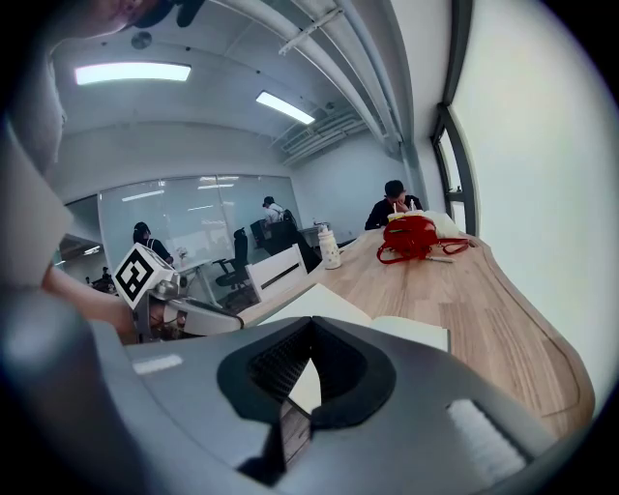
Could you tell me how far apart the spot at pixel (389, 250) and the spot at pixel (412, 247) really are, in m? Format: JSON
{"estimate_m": 0.18}
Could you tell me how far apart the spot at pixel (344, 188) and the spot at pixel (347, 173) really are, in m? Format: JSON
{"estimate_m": 0.37}
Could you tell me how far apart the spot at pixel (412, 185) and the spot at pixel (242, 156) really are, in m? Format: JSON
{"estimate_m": 3.66}
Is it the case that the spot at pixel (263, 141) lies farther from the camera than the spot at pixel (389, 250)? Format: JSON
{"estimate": true}
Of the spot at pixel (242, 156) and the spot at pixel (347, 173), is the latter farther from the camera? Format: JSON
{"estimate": true}
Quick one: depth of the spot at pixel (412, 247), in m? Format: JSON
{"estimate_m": 0.47}
